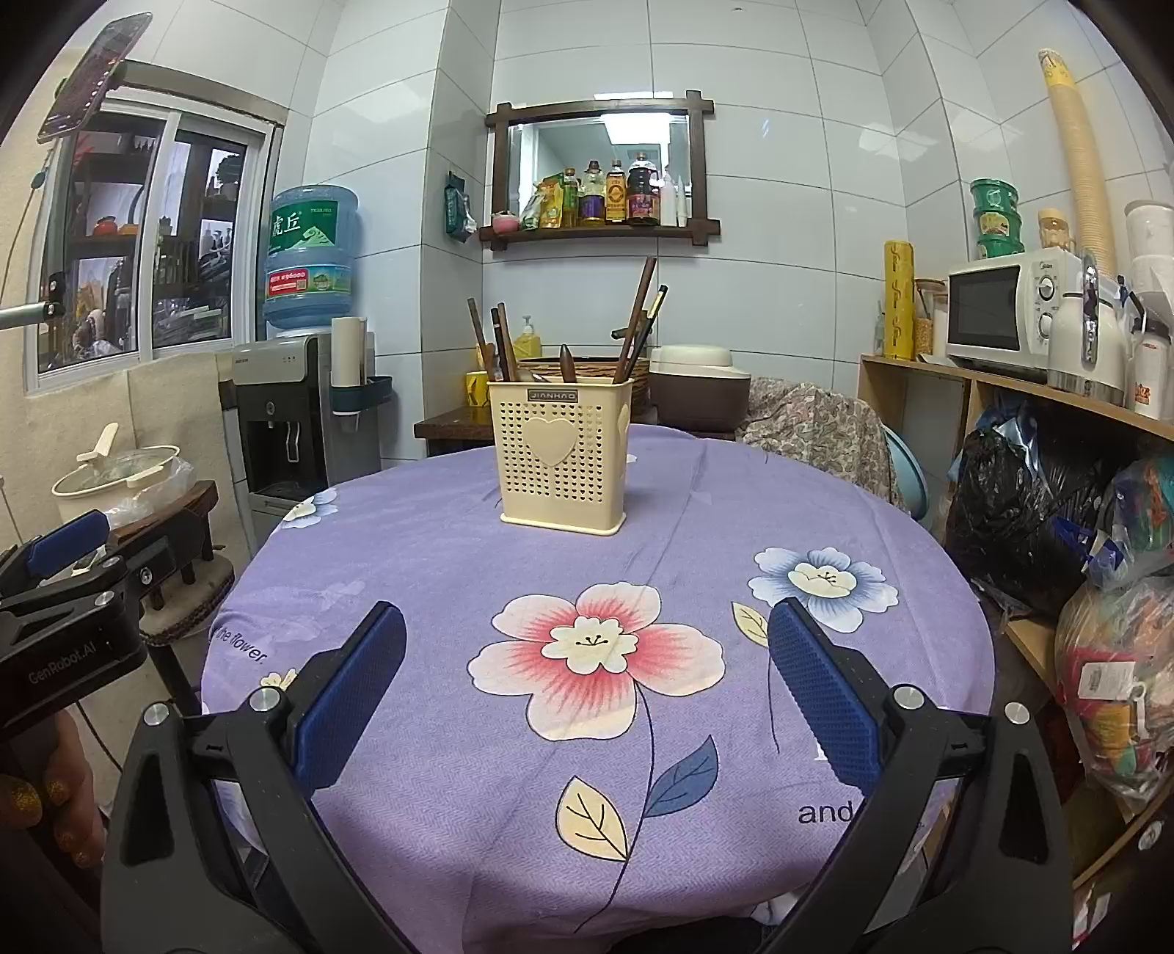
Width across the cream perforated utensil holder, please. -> Approximately 13.6cm
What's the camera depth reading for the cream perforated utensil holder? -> Approximately 44.3cm
